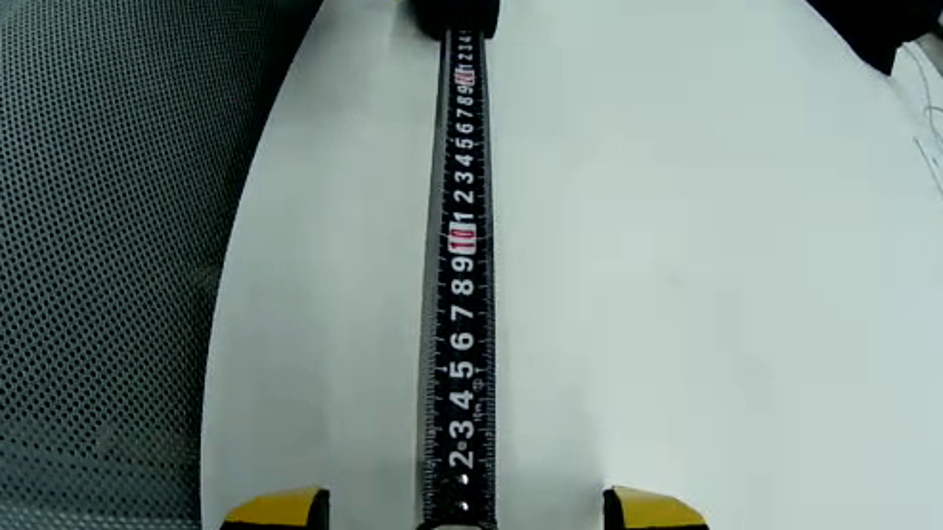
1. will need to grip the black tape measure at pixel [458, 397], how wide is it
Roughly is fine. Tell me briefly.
That'd be about 1 inch.
